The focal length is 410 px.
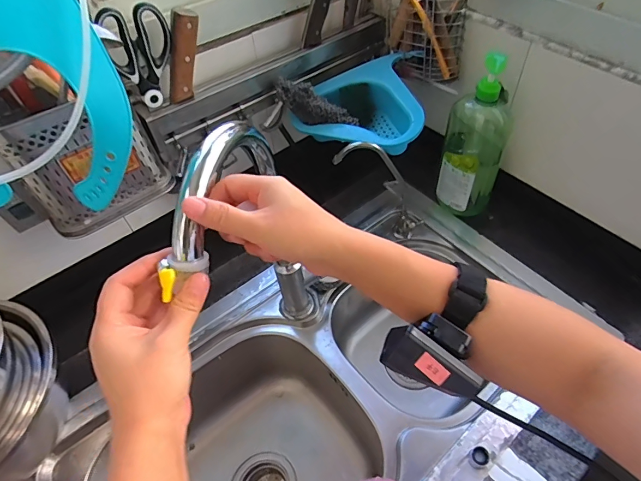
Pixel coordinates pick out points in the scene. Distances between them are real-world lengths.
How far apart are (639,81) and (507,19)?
23.6 cm

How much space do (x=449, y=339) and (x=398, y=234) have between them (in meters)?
0.519

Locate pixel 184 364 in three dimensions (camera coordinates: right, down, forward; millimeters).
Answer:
(-93, 87, 291)

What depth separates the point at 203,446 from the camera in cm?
74.7

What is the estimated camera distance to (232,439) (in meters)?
0.758

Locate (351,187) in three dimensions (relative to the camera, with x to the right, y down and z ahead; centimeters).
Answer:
(7.0, -11.5, 88.3)

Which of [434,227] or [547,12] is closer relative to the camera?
[547,12]

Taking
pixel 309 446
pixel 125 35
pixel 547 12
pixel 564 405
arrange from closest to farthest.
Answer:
pixel 564 405
pixel 125 35
pixel 547 12
pixel 309 446

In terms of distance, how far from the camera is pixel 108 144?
1.354 feet

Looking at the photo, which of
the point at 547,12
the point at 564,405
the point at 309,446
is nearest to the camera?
the point at 564,405

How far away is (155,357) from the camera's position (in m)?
0.279

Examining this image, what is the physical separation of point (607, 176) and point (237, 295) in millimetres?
754

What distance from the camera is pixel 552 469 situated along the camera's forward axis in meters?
0.504

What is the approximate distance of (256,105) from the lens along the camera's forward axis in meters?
0.726

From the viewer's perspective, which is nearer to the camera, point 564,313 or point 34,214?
point 564,313

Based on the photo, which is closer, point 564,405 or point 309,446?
point 564,405

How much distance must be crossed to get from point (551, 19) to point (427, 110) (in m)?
0.297

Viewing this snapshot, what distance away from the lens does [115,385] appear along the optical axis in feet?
0.902

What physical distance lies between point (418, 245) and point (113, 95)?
56.6 centimetres

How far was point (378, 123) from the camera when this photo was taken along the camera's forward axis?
0.744 meters

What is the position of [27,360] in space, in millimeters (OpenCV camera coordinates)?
(-370, 153, 554)

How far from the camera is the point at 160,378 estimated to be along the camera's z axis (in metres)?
0.276

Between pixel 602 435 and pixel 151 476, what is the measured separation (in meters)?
0.296
